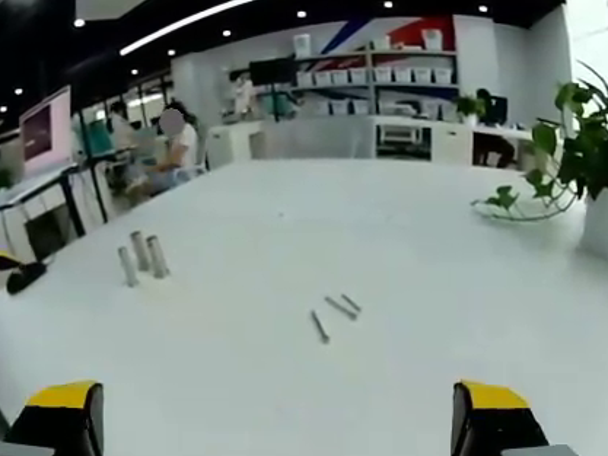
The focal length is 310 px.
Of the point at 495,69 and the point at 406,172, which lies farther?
the point at 495,69

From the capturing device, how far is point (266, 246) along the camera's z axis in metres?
0.506

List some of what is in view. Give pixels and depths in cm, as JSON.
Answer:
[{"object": "cotter pins", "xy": [346, 308], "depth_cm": 34.2}, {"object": "metal pins", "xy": [139, 257], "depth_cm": 44.9}]

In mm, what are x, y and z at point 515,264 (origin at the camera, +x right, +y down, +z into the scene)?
(328, 48, 392)

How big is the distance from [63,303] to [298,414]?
0.408 metres

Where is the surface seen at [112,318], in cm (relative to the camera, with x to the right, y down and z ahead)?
(-25.1, 11.8, 33.9)

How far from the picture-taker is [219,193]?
84.8cm

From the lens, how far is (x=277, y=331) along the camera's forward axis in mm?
315

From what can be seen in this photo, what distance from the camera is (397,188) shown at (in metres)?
0.759

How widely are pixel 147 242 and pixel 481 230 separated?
56.6 centimetres

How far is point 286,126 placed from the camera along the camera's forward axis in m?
1.263

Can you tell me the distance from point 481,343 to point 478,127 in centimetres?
297.0

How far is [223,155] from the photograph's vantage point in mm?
3580

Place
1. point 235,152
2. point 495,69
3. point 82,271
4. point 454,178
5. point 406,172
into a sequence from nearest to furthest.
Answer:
point 82,271
point 454,178
point 406,172
point 235,152
point 495,69

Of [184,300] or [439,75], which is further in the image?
[439,75]

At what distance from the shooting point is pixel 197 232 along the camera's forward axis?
58.8cm

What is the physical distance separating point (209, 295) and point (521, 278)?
439 mm

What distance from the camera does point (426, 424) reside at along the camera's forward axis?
19.4 centimetres
